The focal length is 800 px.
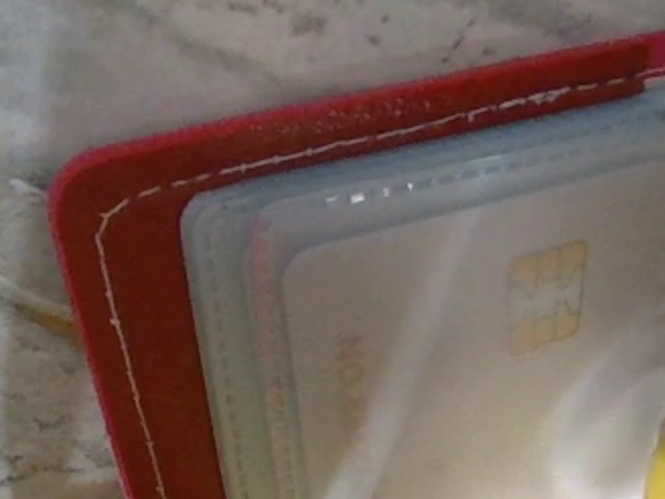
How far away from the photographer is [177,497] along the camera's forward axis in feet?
0.262

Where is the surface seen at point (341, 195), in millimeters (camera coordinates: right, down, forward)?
(1, -5, 71)

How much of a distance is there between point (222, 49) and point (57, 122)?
15 mm

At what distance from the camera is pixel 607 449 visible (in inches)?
3.74

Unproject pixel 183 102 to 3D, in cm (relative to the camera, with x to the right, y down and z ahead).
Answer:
(-1.3, -1.2, 6.9)

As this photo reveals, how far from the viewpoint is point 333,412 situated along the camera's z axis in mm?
79

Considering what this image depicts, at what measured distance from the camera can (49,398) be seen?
0.248 feet

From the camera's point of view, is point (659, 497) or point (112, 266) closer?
point (112, 266)

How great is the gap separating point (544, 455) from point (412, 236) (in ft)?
0.113

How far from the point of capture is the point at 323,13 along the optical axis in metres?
0.070

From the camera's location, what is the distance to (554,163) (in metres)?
0.077

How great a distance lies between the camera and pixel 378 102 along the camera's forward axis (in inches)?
2.88

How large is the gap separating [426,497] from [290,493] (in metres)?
0.016

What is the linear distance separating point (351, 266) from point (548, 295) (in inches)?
0.87

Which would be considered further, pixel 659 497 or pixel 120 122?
pixel 659 497

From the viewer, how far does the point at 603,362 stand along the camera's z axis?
0.089 m

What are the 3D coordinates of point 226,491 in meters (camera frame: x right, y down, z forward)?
(-0.011, 0.025, 0.081)

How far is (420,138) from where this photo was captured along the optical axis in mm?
76

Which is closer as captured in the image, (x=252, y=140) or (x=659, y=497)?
(x=252, y=140)

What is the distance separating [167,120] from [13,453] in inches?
1.46

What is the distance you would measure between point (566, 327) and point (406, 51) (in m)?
0.033
